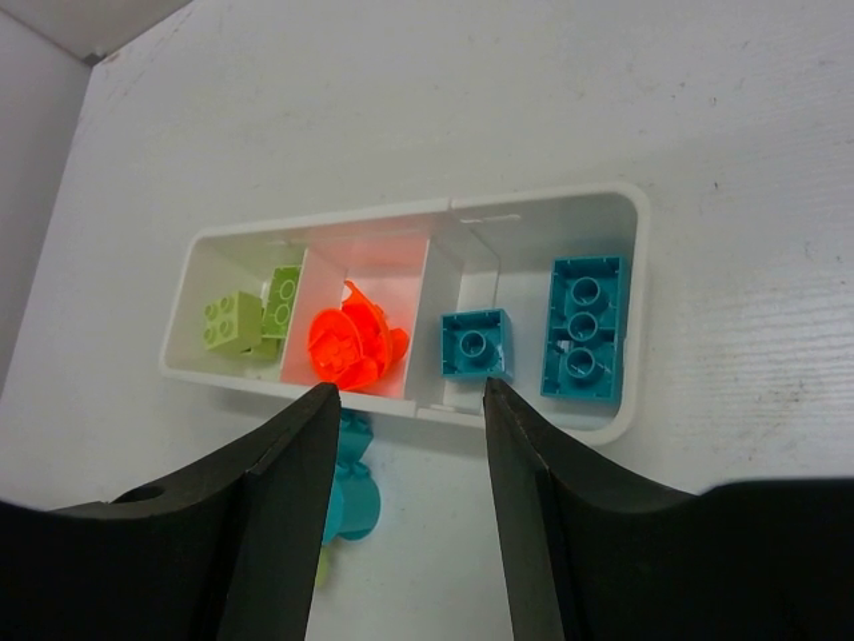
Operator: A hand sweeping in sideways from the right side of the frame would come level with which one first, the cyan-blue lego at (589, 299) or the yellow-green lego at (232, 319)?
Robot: The cyan-blue lego
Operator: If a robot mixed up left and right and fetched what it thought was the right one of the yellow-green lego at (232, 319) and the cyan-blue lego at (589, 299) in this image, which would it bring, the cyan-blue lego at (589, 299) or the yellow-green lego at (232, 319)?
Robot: The yellow-green lego
